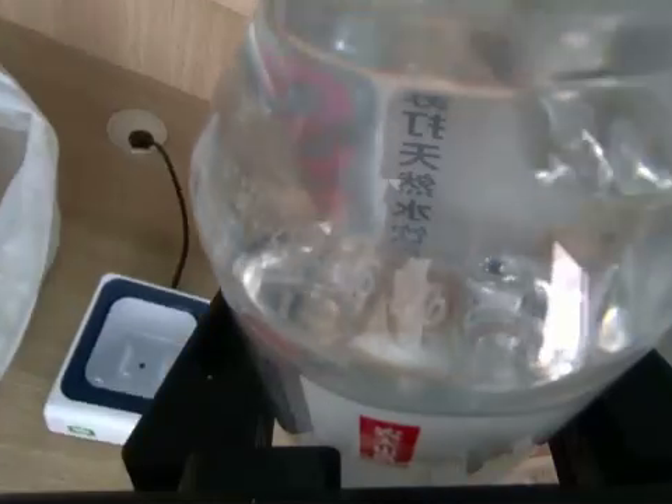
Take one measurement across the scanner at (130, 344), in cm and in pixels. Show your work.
Actual size ~ 12.1 cm
Endpoints: (89, 438), (156, 286)
Size in pixels = sqrt((156 - 89)**2 + (438 - 286)**2) = 166 px
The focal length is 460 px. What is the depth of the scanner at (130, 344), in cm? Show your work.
Depth = focal length * actual size / size in pixels = 460 * 12.1 / 166 = 33.5 cm
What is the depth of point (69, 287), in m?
0.39
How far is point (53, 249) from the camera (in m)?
0.38
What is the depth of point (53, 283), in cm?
38.9
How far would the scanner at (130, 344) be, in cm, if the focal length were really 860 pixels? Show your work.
Depth = focal length * actual size / size in pixels = 860 * 12.1 / 166 = 62.7 cm
